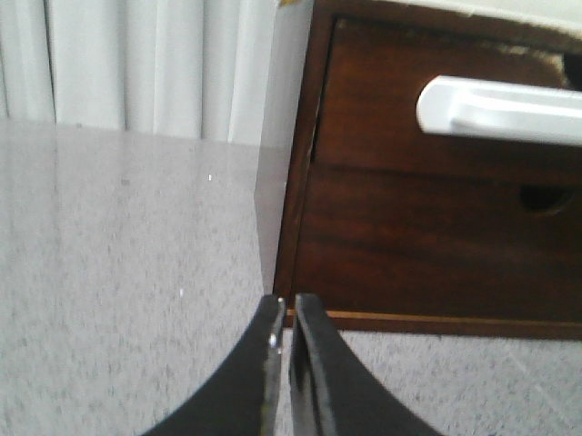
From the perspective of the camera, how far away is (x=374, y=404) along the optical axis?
0.209 ft

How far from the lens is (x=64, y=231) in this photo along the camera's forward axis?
413mm

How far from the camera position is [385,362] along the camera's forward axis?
11.40 inches

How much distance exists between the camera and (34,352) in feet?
0.864

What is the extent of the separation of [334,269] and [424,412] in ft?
0.323

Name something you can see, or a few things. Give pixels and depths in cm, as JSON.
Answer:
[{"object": "drawer", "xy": [427, 108], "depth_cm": 25.5}]

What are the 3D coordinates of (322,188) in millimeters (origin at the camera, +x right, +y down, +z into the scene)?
(19, -6, 276)

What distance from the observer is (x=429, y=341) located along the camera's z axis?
31.6cm

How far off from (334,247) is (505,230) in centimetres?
11.5

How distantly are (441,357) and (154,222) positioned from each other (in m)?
0.293

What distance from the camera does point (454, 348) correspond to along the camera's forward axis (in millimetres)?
313

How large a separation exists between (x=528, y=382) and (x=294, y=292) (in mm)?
160

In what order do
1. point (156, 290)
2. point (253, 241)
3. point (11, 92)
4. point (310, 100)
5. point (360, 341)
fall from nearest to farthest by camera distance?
point (310, 100) → point (360, 341) → point (156, 290) → point (253, 241) → point (11, 92)

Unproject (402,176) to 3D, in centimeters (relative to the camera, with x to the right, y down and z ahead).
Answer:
(6.9, -1.3, 27.7)

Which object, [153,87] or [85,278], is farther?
[153,87]

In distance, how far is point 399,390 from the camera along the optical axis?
0.880 ft

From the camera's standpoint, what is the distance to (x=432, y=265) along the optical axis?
1.004 feet

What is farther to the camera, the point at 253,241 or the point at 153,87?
the point at 153,87
